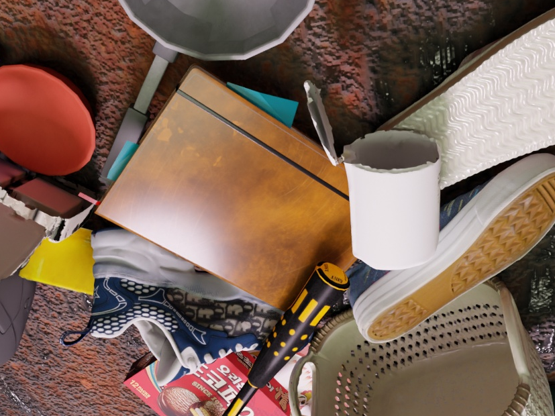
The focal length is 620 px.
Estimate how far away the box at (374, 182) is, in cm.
49.7
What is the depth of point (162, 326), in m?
0.583
